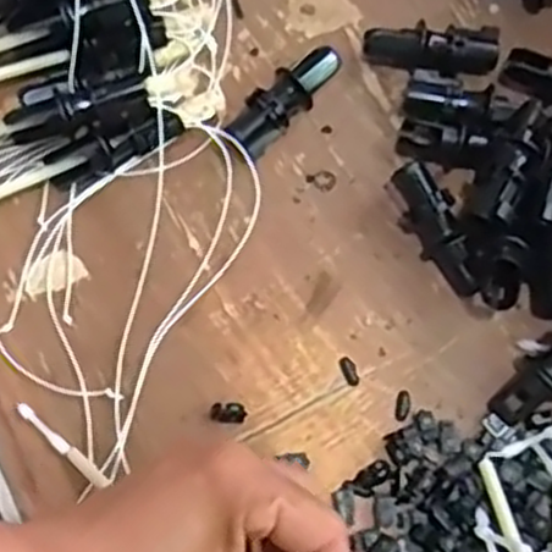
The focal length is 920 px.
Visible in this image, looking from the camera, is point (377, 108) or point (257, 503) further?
point (377, 108)

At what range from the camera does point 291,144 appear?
45.6cm

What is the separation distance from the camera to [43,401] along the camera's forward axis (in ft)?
1.33

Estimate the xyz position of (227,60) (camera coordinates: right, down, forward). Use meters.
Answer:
(-0.025, -0.110, 0.465)

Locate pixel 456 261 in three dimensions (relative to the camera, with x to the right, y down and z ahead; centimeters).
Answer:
(8.4, -0.7, 43.0)

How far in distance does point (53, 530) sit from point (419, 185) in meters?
0.23

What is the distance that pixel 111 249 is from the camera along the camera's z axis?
1.424 ft

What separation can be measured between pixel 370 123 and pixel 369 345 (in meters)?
0.12

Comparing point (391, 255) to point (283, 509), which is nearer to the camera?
point (283, 509)

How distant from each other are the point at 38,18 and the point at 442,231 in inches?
8.29

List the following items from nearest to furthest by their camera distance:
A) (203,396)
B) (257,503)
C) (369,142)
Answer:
(257,503)
(203,396)
(369,142)

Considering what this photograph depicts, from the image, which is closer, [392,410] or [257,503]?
[257,503]

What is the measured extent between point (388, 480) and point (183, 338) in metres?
0.11

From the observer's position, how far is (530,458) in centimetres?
41.1

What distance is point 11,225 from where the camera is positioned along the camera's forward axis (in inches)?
17.03

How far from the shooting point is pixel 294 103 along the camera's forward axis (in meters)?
0.45

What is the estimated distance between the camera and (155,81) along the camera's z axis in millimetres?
426

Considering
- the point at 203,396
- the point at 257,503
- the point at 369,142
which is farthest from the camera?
the point at 369,142

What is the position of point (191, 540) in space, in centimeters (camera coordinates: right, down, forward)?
(-2.7, 8.3, 29.0)

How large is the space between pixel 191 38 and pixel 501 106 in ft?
0.52

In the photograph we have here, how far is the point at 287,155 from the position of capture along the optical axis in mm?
455

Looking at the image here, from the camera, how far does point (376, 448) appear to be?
41.0 centimetres

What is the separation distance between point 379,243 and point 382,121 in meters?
0.07
